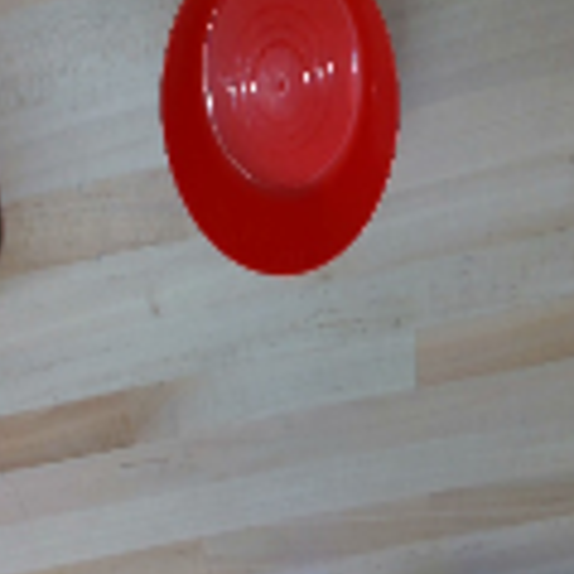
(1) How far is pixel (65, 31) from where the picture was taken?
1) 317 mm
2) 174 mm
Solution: 1
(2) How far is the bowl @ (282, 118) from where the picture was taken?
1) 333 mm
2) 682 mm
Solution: 1
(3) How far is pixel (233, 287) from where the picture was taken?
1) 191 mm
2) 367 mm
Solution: 2
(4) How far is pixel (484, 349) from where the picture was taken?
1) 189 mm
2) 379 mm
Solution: 2
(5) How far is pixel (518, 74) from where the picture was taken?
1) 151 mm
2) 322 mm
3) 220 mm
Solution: 2
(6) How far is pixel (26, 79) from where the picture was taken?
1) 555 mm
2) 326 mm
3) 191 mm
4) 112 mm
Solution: 2
